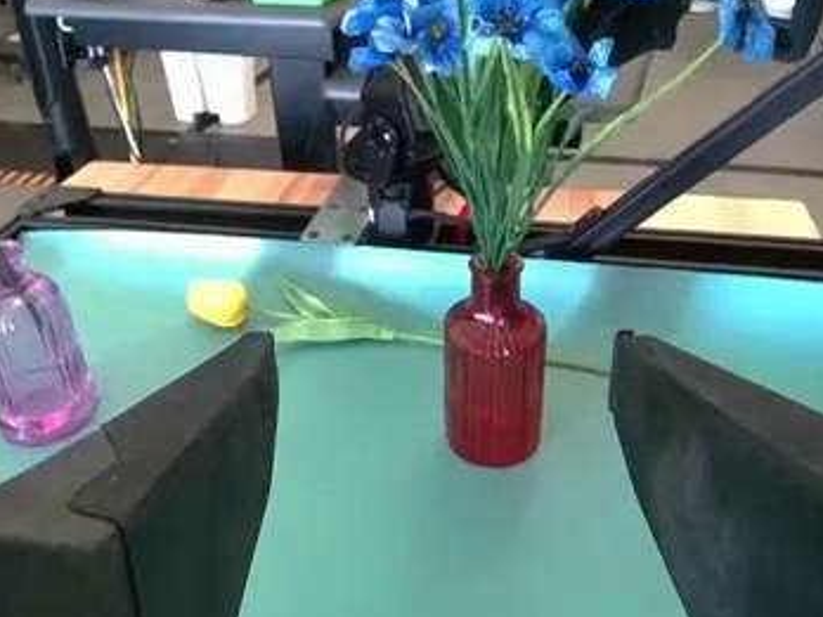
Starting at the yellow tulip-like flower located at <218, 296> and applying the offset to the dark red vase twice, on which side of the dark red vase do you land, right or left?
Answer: right
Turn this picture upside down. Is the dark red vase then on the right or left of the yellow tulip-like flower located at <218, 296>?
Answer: left
